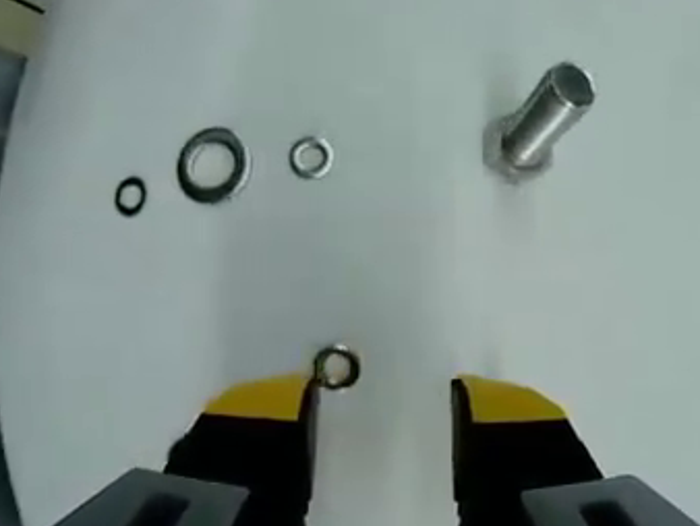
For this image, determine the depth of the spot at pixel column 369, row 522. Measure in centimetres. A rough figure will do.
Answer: 17 centimetres
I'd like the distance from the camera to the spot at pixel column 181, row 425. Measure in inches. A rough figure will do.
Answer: 7 inches
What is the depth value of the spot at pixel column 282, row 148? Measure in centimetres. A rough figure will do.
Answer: 19 centimetres
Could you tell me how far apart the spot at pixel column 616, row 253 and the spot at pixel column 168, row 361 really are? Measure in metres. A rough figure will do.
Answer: 0.21 metres
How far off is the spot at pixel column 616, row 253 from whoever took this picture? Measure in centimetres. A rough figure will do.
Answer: 18 centimetres
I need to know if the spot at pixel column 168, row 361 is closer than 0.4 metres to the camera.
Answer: yes
